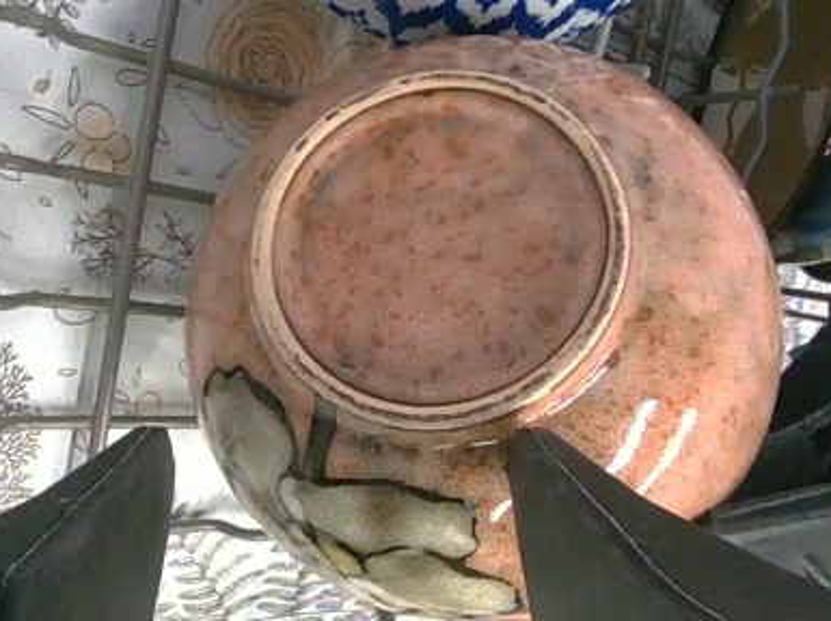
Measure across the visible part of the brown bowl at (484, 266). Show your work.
Real size ≈ 10.9 cm
Edges: (219, 461), (734, 175)
Size in the image = sqrt((734 - 219)^2 + (461 - 175)^2) = 589 px
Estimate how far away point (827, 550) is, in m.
0.19
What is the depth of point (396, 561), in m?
0.16
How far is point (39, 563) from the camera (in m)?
0.09
